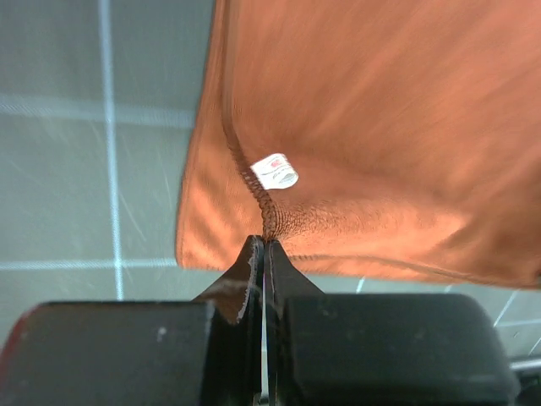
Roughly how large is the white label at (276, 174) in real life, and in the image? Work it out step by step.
True span ~ 2.4 cm
Edges: (265, 157), (285, 188)
Span in pixels = sqrt((285 - 265)**2 + (188 - 157)**2) = 37 px
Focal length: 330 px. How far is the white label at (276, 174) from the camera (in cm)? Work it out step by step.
Distance = focal length * true span / span in pixels = 330 * 2.4 / 37 = 21.4 cm
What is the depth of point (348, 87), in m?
0.21
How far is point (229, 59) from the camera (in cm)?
19.6
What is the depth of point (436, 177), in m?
0.26
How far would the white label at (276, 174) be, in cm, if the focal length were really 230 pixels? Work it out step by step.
Distance = focal length * true span / span in pixels = 230 * 2.4 / 37 = 14.9 cm
